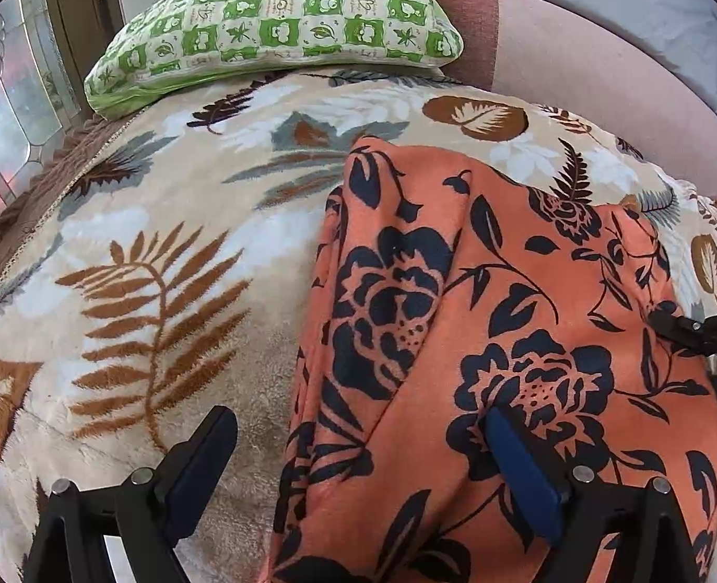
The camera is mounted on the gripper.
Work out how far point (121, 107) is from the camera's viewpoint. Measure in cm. 30.6 cm
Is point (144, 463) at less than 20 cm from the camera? yes
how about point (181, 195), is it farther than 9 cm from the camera yes
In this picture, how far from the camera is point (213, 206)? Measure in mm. 204 mm
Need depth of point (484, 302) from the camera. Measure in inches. 4.4 in
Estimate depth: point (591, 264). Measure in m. 0.135 m
